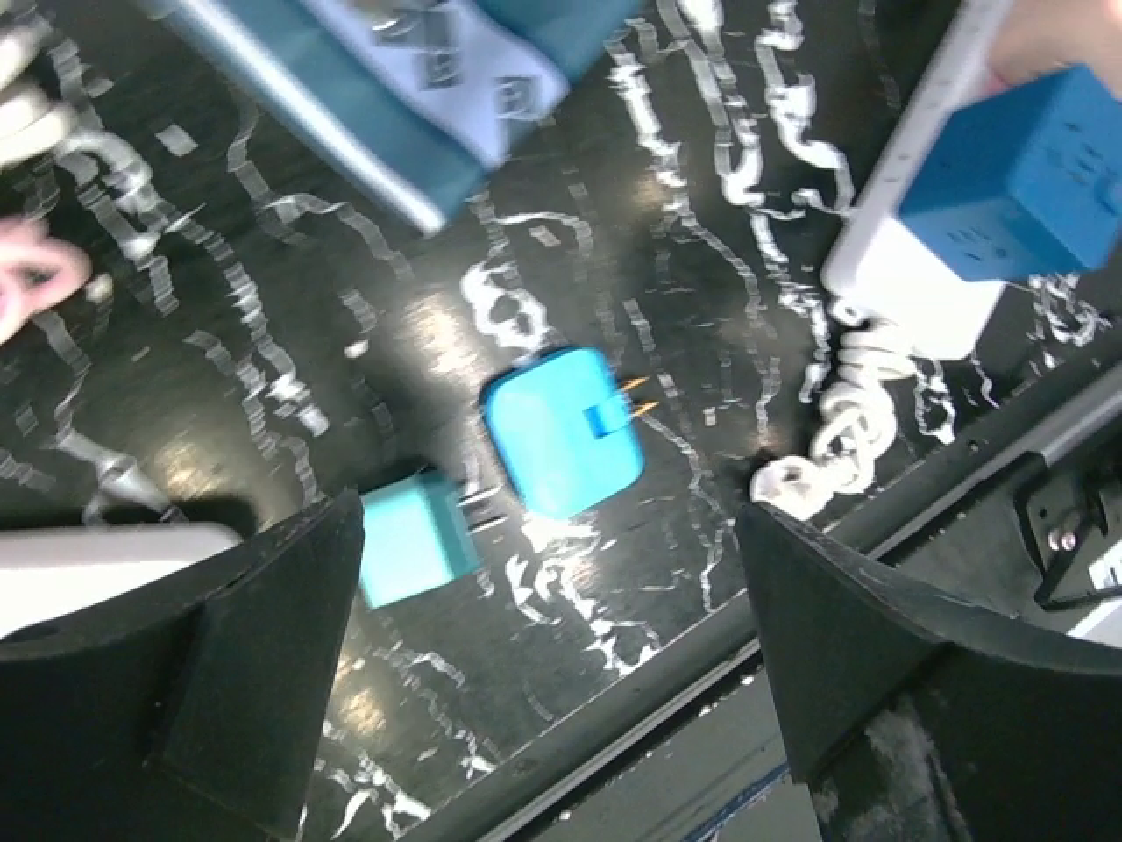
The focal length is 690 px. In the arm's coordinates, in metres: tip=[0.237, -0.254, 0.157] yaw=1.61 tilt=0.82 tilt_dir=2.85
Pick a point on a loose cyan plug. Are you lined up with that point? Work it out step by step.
Loose cyan plug: pixel (561, 430)
Where the gripper would land if it went straight down: (442, 437)
Gap right in the image ≈ 0.047 m
Gap up in the image ≈ 0.004 m
Image right, in the arm's axes = (cos(yaw), sin(yaw)) = (cos(1.61), sin(1.61)) = (-0.039, 0.999)
Image up, in the arm's axes = (-sin(yaw), cos(yaw)) = (-0.999, -0.039)
Move = gap right * image right + gap up * image up = 0.047 * (-0.039, 0.999) + 0.004 * (-0.999, -0.039) = (-0.006, 0.047) m
Target = tip + move = (0.237, -0.254) + (-0.006, 0.047) = (0.231, -0.207) m
Distance to move = sqrt((-0.006)^2 + 0.047^2) = 0.047 m
Lined up (within 0.02 m)? 0.047 >= 0.02, so no
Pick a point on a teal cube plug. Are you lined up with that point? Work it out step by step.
Teal cube plug: pixel (412, 541)
Where the gripper would land if it went straight down: (442, 437)
Gap right in the image ≈ -0.015 m
Gap up in the image ≈ -0.036 m
Image right, in the arm's axes = (cos(yaw), sin(yaw)) = (cos(1.61), sin(1.61)) = (-0.039, 0.999)
Image up, in the arm's axes = (-sin(yaw), cos(yaw)) = (-0.999, -0.039)
Move = gap right * image right + gap up * image up = -0.015 * (-0.039, 0.999) + (-0.036) * (-0.999, -0.039) = (0.037, -0.014) m
Target = tip + move = (0.237, -0.254) + (0.037, -0.014) = (0.274, -0.268) m
Distance to move = sqrt(0.037^2 + (-0.014)^2) = 0.040 m
Lined up (within 0.02 m)? 0.040 >= 0.02, so no
